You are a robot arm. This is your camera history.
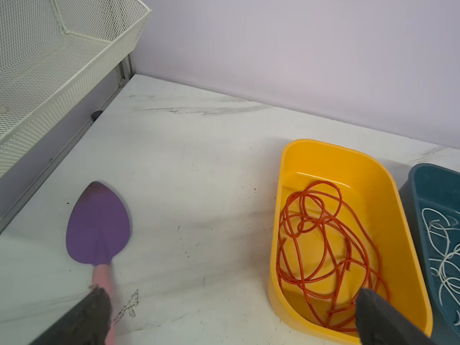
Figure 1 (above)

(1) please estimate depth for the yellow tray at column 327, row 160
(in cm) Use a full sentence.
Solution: The distance between the lens and the yellow tray at column 327, row 160 is 39 cm.
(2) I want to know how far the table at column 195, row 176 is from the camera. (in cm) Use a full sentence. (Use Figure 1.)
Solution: The estimated depth of the table at column 195, row 176 from the camera is 39 cm.
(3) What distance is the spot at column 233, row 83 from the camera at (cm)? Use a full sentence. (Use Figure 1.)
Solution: Seen from the camera, the spot at column 233, row 83 lies at a depth of 56 cm.
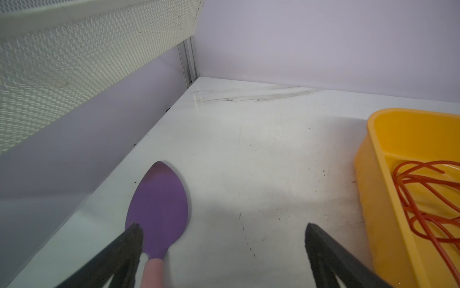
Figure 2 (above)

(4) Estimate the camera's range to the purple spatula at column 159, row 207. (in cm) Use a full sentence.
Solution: Looking through the camera, the purple spatula at column 159, row 207 is about 19 cm away.
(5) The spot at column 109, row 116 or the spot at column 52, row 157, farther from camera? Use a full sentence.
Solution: Measured from the camera, the farther of the spot at column 109, row 116 and the spot at column 52, row 157 is the spot at column 109, row 116.
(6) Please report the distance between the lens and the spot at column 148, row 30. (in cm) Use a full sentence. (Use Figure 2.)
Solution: Along the camera's viewing axis, the spot at column 148, row 30 is 14 cm out.
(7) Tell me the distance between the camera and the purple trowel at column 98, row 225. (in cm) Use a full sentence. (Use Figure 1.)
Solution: Relative to the camera, the purple trowel at column 98, row 225 sits at a depth of 32 cm.
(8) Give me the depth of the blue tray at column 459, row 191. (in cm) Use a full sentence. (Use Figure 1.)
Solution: Looking through the camera, the blue tray at column 459, row 191 is about 38 cm away.
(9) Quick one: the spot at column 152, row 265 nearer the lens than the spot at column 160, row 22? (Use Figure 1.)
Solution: yes
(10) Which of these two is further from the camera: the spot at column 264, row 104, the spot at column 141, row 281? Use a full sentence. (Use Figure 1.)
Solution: For the spot at column 264, row 104 versus the spot at column 141, row 281, the deeper object is the spot at column 264, row 104.
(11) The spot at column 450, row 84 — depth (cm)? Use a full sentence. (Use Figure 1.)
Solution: The scene depth at the spot at column 450, row 84 is 45 cm.
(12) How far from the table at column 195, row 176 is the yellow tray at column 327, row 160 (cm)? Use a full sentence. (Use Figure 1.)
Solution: The direct distance between the yellow tray at column 327, row 160 and the table at column 195, row 176 works out to 21 cm.
